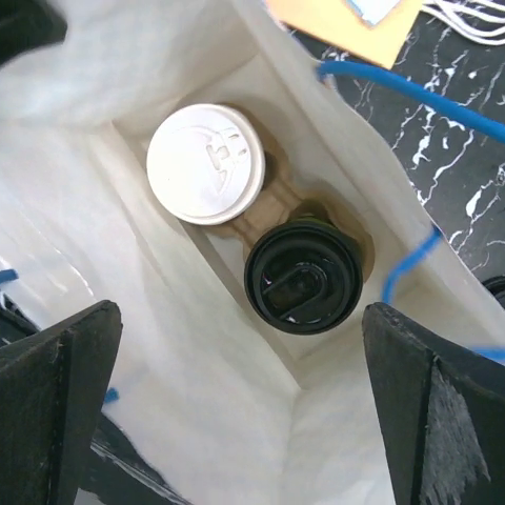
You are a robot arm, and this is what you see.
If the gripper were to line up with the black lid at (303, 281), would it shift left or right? right
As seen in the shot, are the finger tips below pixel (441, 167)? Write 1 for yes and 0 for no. 1
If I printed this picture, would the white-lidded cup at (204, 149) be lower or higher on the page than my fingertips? higher
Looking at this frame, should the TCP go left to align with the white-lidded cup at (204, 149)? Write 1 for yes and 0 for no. 1
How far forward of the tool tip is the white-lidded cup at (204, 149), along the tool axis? 19.9 centimeters
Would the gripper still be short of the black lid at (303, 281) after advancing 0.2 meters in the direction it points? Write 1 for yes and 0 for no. 0
